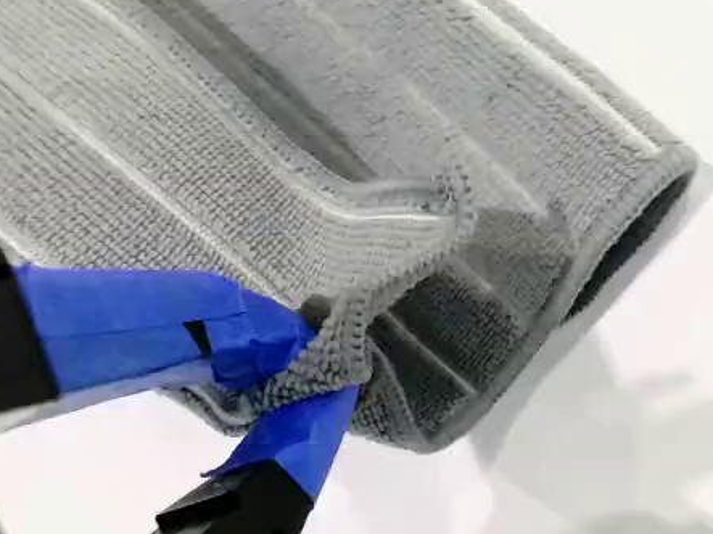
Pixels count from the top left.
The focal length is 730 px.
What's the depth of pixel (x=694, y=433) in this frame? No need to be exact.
It's about 176 mm away.
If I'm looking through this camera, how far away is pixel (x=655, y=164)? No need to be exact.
Pixel (x=655, y=164) sits about 158 mm away.
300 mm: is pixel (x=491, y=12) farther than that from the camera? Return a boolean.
false
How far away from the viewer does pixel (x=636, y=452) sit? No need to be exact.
The depth is 184 mm.
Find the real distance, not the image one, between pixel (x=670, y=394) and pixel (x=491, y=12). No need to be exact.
They're about 103 mm apart.
